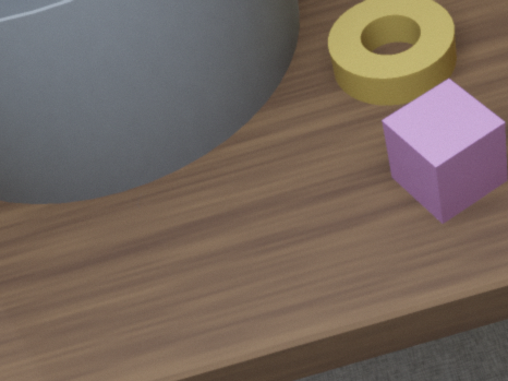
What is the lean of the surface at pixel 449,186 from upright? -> about 0°
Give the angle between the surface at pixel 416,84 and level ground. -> about 90°
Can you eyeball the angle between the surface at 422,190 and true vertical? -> about 0°
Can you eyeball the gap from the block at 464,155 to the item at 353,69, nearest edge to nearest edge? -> about 3.3 cm
